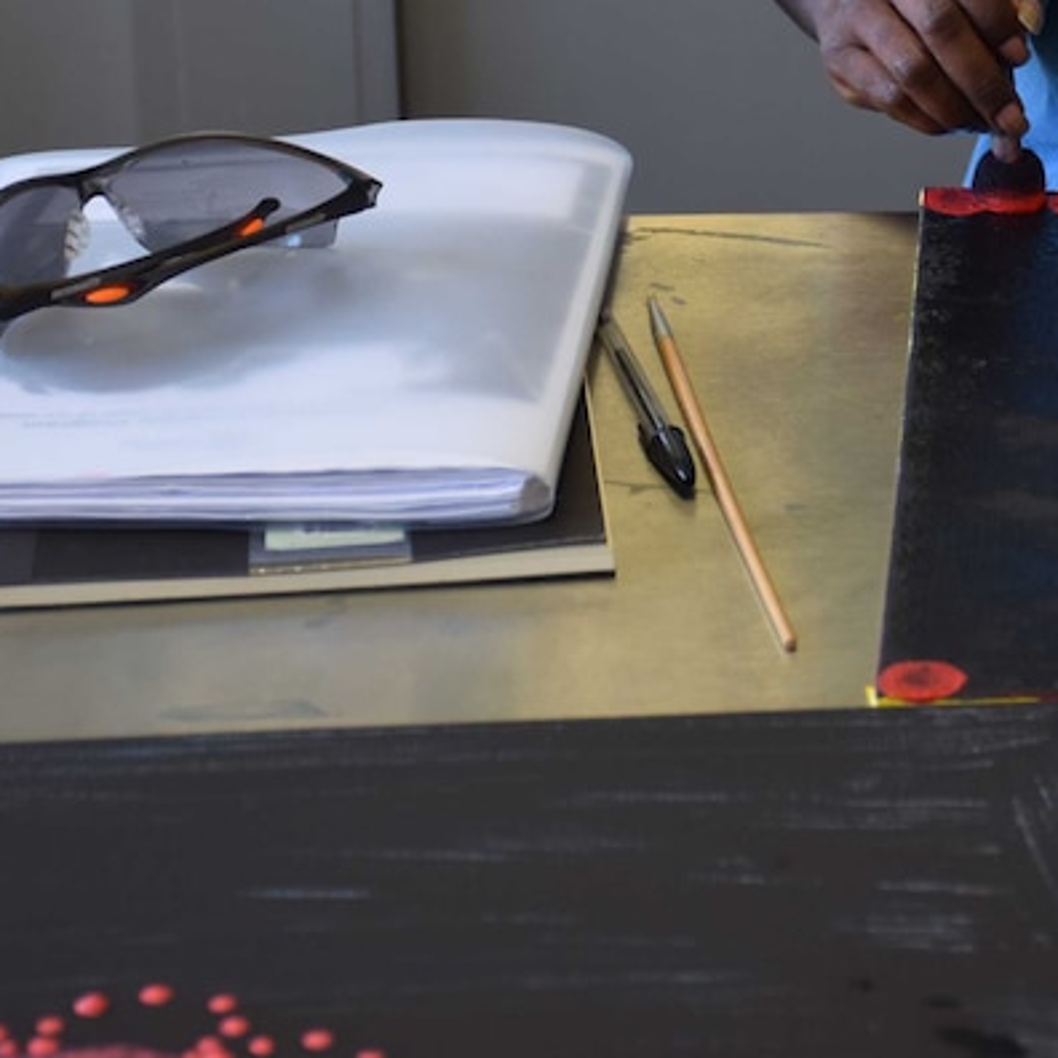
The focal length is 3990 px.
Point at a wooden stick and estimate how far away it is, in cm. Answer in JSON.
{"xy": [720, 479], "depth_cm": 137.0}
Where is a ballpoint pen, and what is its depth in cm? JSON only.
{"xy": [647, 412], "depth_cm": 141.7}
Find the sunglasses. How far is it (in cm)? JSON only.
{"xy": [158, 220], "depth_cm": 144.4}
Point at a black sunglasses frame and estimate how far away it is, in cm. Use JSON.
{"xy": [153, 260], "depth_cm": 139.1}
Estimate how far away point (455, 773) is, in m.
1.191
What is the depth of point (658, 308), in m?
1.504
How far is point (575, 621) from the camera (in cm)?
128.7
